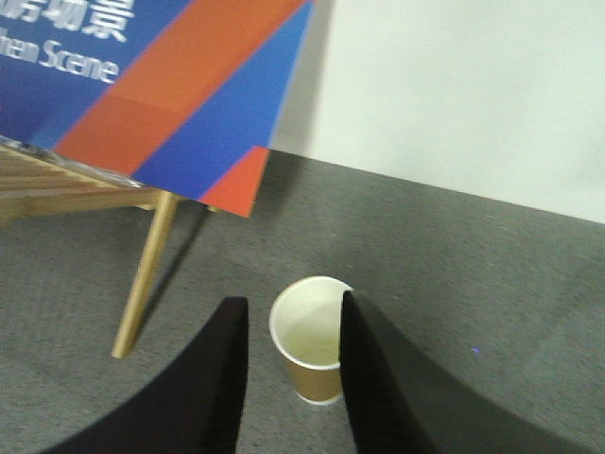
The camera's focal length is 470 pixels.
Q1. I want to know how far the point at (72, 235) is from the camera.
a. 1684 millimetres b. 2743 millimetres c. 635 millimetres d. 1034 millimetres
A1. c

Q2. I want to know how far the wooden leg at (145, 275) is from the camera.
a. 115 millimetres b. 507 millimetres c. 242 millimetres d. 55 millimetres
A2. b

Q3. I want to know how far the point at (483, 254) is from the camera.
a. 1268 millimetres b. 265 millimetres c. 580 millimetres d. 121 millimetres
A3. c

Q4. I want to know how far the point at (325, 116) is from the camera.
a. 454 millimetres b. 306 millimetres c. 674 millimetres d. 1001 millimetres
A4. c

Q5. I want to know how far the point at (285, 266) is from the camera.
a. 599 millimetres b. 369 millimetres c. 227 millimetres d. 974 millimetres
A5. a

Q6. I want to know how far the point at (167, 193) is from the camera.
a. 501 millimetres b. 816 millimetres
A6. a

